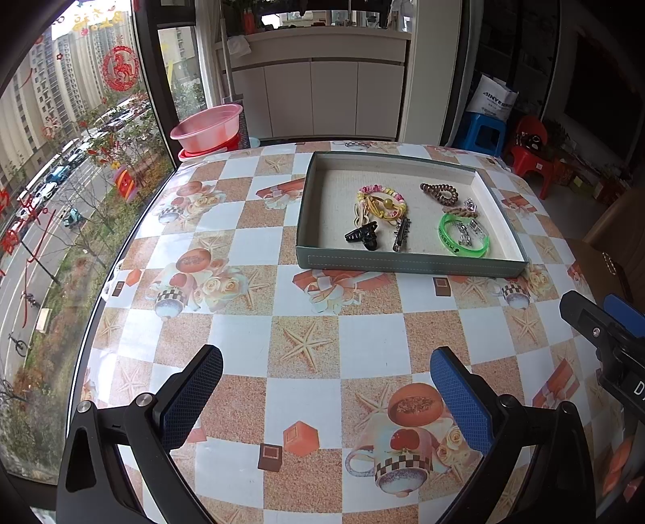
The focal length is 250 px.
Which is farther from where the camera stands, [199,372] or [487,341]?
[487,341]

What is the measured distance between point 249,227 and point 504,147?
2036mm

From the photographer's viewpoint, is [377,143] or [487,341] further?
[377,143]

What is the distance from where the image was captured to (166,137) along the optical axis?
98.8 centimetres

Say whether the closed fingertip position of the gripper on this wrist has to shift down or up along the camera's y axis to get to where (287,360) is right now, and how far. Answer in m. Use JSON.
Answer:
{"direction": "down", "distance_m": 0.043}

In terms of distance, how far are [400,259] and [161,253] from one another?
1.041ft

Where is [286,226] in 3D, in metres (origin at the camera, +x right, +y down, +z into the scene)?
(-0.051, -0.064, 0.318)

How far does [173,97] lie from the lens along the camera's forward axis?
0.95 meters

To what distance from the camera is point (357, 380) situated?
0.679ft

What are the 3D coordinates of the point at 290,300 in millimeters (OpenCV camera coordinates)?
(-36, 26, 255)

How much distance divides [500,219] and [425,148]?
24.4cm

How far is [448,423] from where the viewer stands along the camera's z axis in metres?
0.18

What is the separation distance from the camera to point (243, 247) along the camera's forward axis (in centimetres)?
29.9

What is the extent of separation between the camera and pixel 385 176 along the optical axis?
0.38m

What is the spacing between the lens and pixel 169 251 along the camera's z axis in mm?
300

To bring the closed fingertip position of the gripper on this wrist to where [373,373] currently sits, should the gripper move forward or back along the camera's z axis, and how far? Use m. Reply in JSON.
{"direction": "forward", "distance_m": 0.079}

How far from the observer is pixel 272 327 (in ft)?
0.78

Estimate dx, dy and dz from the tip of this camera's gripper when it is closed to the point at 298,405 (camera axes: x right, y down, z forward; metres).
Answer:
(-0.023, 0.078, 0.064)

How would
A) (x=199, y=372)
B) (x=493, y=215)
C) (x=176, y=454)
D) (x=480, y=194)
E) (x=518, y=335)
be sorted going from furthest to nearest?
(x=480, y=194) → (x=493, y=215) → (x=518, y=335) → (x=176, y=454) → (x=199, y=372)

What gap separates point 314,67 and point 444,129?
912 millimetres

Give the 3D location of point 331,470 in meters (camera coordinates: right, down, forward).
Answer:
(0.005, 0.161, 0.160)

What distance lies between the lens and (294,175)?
15.20 inches

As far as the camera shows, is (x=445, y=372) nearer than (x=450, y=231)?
Yes

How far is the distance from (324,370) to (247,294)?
115mm

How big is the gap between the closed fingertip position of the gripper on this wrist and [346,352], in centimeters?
10.1

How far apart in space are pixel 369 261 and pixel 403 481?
0.22 metres

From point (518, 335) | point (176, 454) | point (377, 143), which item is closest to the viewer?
point (176, 454)
